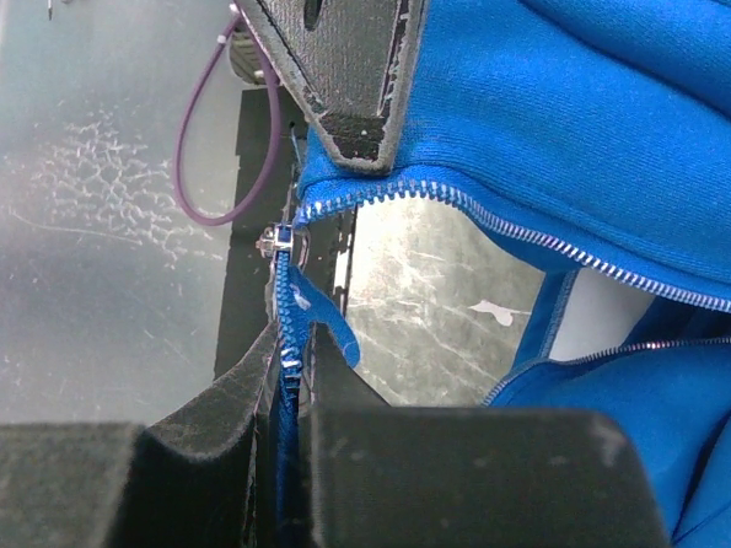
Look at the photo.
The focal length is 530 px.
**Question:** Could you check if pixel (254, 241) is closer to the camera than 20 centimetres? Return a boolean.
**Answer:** false

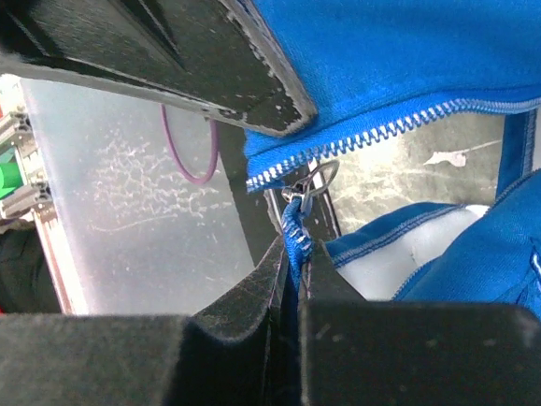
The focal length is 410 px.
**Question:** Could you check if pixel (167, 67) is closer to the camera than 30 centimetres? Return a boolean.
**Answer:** true

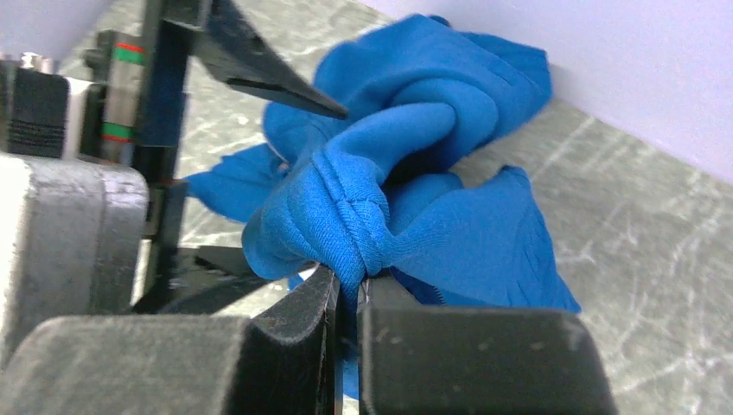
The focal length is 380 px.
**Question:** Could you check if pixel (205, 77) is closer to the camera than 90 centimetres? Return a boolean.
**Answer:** true

